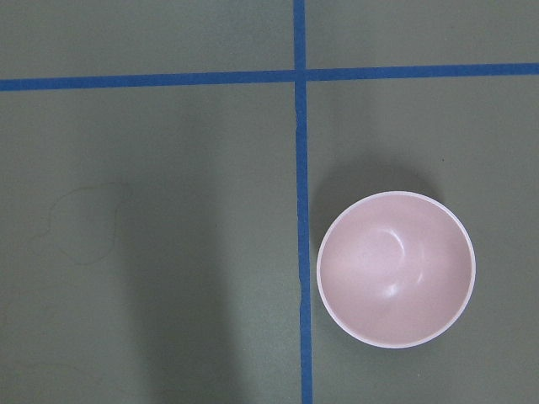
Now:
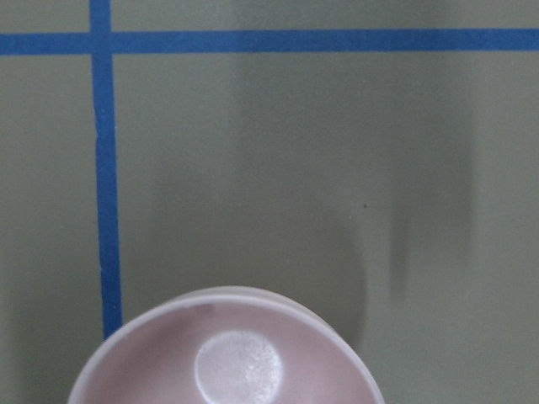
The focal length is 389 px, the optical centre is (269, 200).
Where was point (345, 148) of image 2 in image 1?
[431, 128]
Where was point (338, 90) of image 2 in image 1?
[427, 97]
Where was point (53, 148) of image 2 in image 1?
[272, 132]
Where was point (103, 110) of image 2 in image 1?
[300, 111]
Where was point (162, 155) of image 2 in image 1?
[332, 134]
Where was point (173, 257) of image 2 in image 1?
[337, 191]
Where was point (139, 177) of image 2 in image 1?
[319, 147]
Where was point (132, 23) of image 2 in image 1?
[317, 65]
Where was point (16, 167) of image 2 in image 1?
[251, 143]
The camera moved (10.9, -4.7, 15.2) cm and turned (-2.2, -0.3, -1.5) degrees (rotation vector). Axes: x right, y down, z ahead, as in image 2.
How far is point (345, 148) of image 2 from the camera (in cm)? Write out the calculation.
Match in image 1: (431, 128)
Lens distortion: small
With the camera's turn undone = (431, 128) rotated by (2.2, 0.3, 1.5) degrees = (437, 117)
Parallax in x = 437 - 345 = 92 px
Pixels from centre = 437 - 269 = 168 px
Depth = (focal length * move right - pixels from centre * move ahead) / parallax = (389 * 10.9 - 168 * 15.2) / 92 = (4240.1 - 2553.6) / 92 = 1686.5 / 92 = 18.3 cm
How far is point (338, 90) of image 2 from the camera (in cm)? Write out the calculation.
Match in image 1: (427, 97)
Lens distortion: small
With the camera's turn undone = (427, 97) rotated by (2.2, 0.3, 1.5) degrees = (434, 85)
Parallax in x = 434 - 338 = 96 px
Pixels from centre = 434 - 269 = 165 px
Depth = (focal length * move right - pixels from centre * move ahead) / parallax = (389 * 10.9 - 165 * 15.2) / 96 = (4240.1 - 2508) / 96 = 1732.1 / 96 = 18.0 cm
